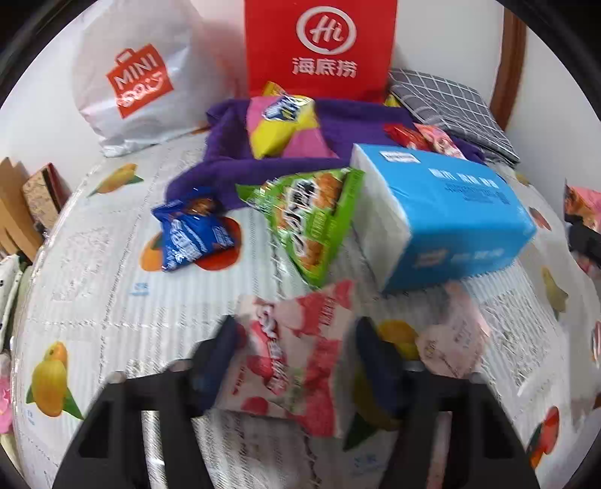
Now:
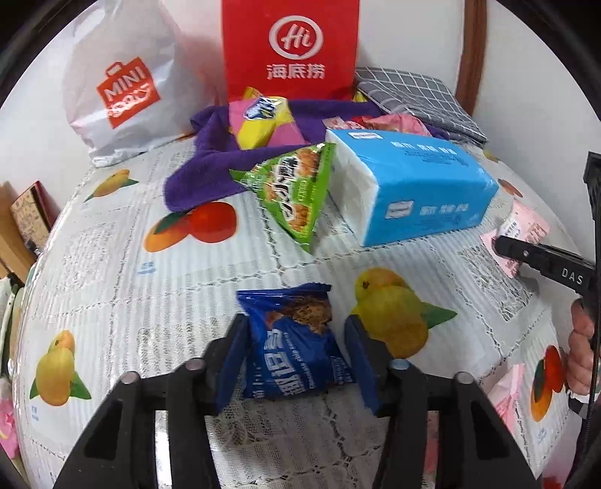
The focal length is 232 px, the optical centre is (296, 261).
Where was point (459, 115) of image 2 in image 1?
[493, 131]
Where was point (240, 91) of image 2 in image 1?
[261, 85]
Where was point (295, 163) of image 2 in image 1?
[312, 189]
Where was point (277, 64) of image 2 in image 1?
[304, 58]
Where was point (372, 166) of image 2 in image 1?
[406, 205]
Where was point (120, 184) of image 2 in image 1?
[126, 180]
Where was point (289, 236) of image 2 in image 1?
[298, 273]
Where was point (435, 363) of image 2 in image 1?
hidden
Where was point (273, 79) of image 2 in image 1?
[299, 74]
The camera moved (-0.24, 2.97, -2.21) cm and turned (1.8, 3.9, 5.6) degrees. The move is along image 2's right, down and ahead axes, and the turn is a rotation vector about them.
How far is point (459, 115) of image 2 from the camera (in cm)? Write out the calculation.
Match in image 1: (493, 131)
Lens distortion: too large to triangulate
Depth ≈ 38.8 cm
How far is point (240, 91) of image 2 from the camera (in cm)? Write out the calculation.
Match in image 1: (261, 85)
Lens distortion: too large to triangulate
Depth ≈ 29.3 cm
